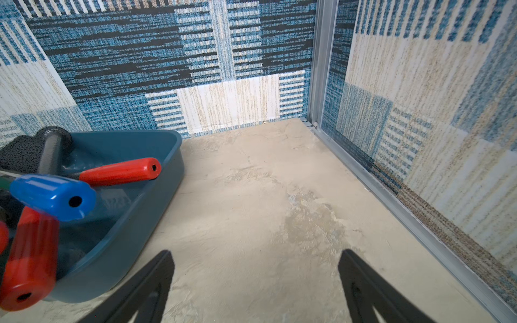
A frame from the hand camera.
The fingertips would draw even with the red grip at 139,169 after a forward move of 12.4 cm.
Measured left/right from the fingertips, the red grip at 139,169 sits 14.0 cm to the left.
In its own frame, the gripper should go toward the blue handle at 60,196 by 12.7 cm to the left and 1.6 cm up.
To be level with the blue handle at 60,196, the gripper must still advance 3.1 cm.
